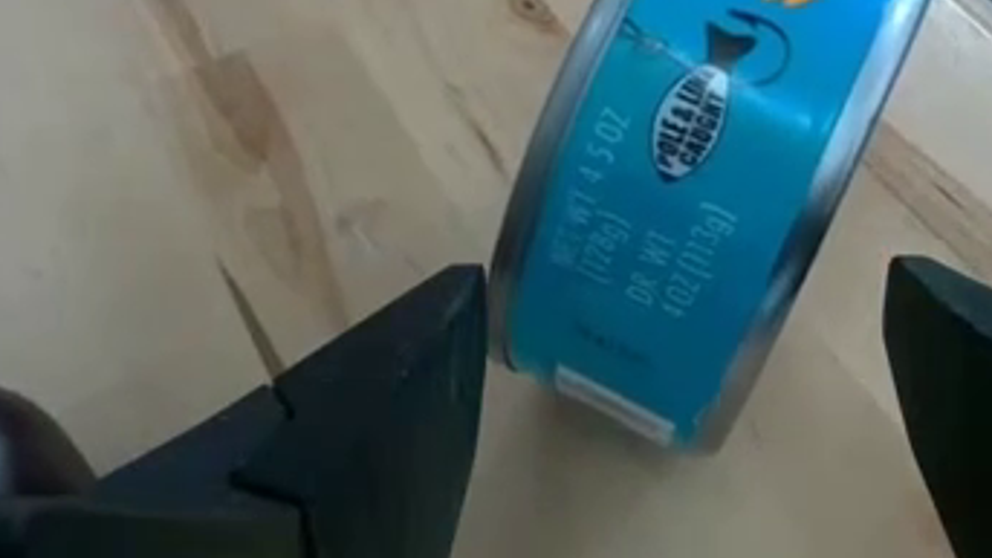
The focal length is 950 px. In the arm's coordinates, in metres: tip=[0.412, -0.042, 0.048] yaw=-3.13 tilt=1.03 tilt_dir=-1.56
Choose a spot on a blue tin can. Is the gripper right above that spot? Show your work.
Blue tin can: pixel (707, 203)
Spot straight below the gripper: (708, 310)
Error right in the image ≈ -0.001 m
Error up in the image ≈ 0.006 m
Image right, in the arm's axes = (cos(yaw), sin(yaw)) = (cos(-3.13), sin(-3.13)) = (-1.000, -0.012)
Image up, in the arm's axes = (-sin(yaw), cos(yaw)) = (0.012, -1.000)
Move = error right * image right + error up * image up = -0.001 * (-1.000, -0.012) + 0.006 * (0.012, -1.000) = (0.001, -0.006) m
New position = tip + move = (0.412, -0.042) + (0.001, -0.006) = (0.413, -0.048) m
Distance to move = sqrt(0.001^2 + (-0.006)^2) = 0.006 m
Lined up (within 0.02 m)? 0.006 < 0.02, so yes
